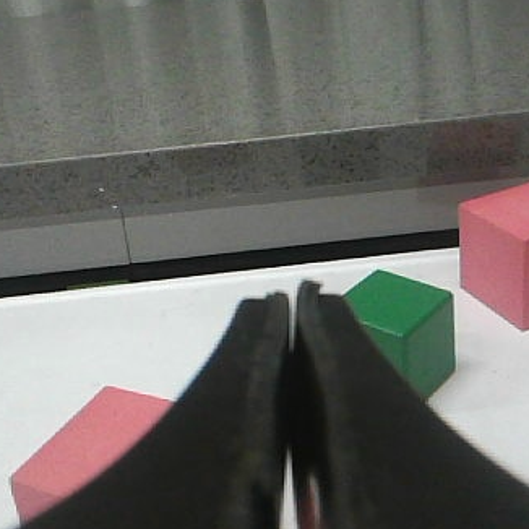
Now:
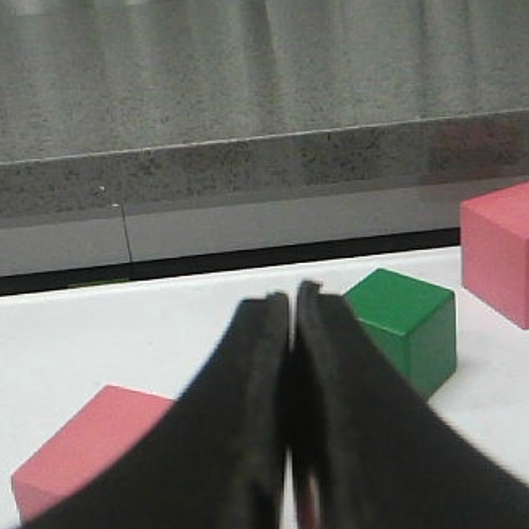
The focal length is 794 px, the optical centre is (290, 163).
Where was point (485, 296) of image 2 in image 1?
[484, 297]
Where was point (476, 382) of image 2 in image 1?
[474, 383]
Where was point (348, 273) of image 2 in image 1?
[346, 274]
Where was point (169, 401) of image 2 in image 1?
[168, 402]
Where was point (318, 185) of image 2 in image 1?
[317, 187]
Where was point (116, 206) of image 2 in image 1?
[115, 208]
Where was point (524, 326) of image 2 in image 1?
[523, 328]
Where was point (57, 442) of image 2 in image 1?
[56, 443]
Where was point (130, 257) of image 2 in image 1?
[129, 258]
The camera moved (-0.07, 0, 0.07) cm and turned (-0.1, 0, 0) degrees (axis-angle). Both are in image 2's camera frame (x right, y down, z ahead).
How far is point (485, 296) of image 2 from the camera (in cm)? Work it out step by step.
In image 1: (484, 297)
Lens distortion: small
Without the rotation = (484, 297) rotated by (0.1, 0, 0) degrees = (484, 296)
Shift in x = 484 - 485 = -1 px, too small to triangulate
Depth ≈ 48.4 cm
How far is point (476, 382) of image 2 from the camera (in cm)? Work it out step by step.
In image 1: (474, 383)
Lens distortion: small
Without the rotation = (474, 383) rotated by (0.1, 0, 0) degrees = (474, 382)
Shift in x = 474 - 476 = -2 px, too small to triangulate
Depth ≈ 41.9 cm
